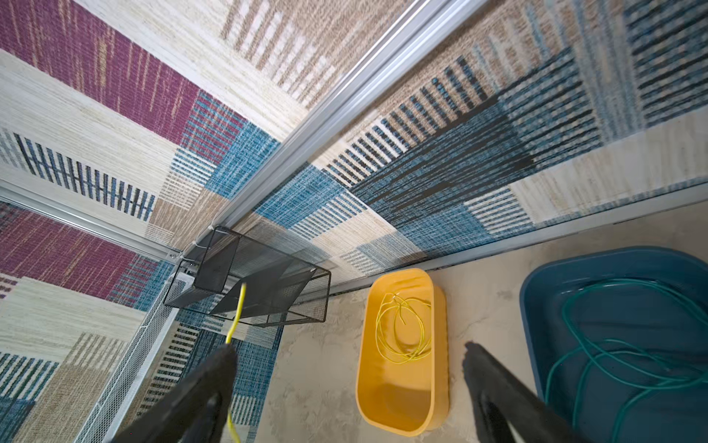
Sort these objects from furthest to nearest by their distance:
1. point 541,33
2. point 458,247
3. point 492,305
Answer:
point 458,247 → point 492,305 → point 541,33

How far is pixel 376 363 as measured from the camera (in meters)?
0.501

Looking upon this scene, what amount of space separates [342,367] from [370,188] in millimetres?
421

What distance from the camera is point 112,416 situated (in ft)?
1.893

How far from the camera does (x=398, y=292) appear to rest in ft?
1.826

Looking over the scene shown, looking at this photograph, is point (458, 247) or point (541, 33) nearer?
point (541, 33)

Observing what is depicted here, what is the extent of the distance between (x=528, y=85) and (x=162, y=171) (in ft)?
1.904

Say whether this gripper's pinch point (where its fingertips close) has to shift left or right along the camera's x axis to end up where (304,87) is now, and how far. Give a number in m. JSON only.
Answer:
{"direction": "left", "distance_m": 0.055}

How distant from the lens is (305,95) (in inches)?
12.26

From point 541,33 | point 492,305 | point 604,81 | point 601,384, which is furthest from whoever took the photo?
point 492,305

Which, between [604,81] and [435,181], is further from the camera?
[435,181]

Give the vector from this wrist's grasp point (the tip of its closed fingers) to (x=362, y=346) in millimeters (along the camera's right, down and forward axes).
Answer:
(26, 187, 402)

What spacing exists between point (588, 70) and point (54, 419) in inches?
43.29

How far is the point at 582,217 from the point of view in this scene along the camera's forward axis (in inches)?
15.56

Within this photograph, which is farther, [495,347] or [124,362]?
[124,362]

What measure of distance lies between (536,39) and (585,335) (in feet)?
1.082

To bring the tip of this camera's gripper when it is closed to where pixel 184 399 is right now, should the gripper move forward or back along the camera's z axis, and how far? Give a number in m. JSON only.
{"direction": "back", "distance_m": 0.027}

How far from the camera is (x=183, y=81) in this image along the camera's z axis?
315mm

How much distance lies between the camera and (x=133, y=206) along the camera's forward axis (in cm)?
58.8

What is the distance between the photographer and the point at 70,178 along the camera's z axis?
524mm

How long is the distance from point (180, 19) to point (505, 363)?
22.56 inches

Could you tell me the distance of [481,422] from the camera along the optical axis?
8.4 centimetres

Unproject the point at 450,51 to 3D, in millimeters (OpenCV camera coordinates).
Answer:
(103, -160, 255)

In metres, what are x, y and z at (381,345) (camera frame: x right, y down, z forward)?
(0.065, 0.249, 0.523)

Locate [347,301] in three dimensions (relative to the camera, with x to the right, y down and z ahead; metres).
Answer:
(-0.006, 0.217, 0.696)

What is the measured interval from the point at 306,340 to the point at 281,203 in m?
0.452

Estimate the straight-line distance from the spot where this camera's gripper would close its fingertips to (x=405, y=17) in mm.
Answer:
228
